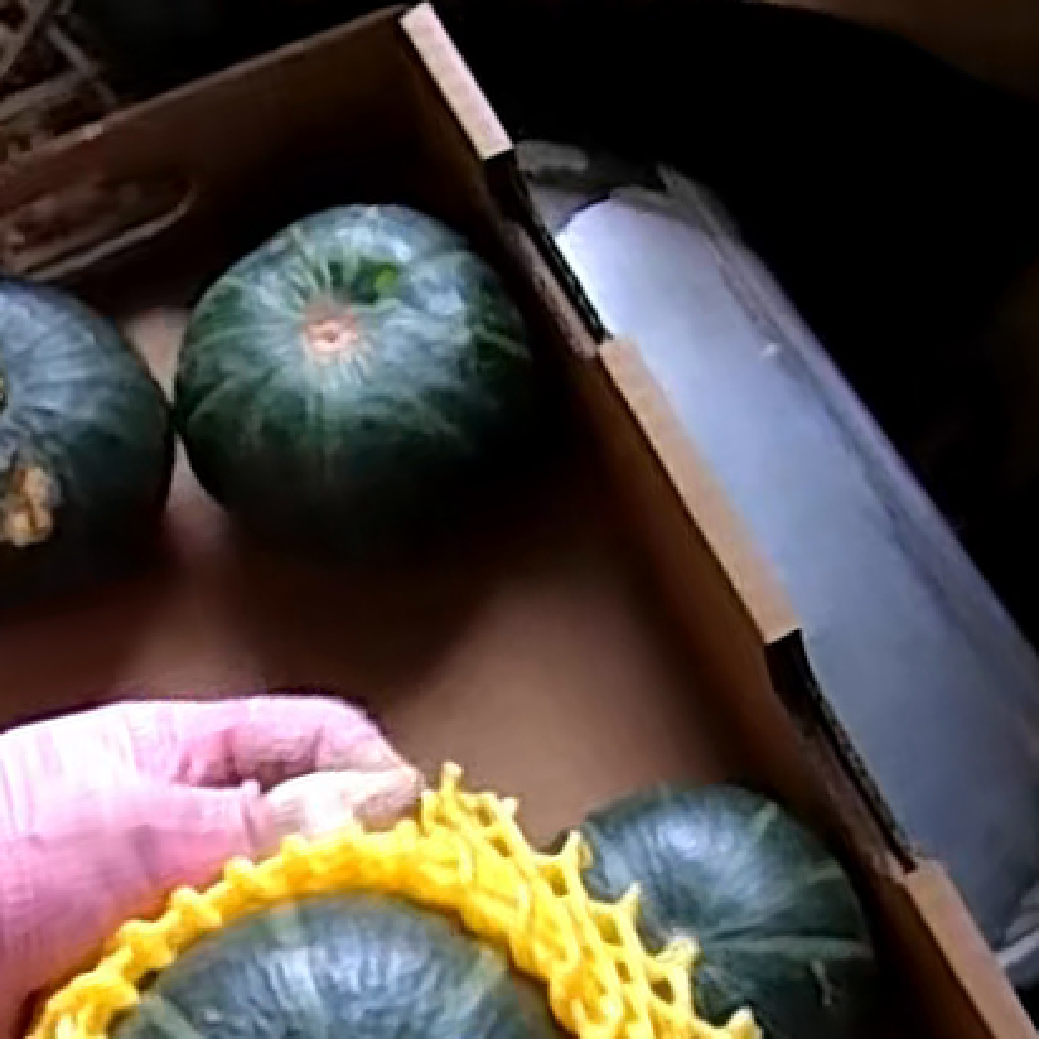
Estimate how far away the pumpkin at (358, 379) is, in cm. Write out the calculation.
Edges: (173, 386), (544, 386)
Real size ≈ 9.5 cm
Apparent size = 544 − 173 = 371 px
Focal length ≈ 1760 px
Depth = focal length × real size / apparent size = 1760 × 9.5 / 371 = 45.1 cm
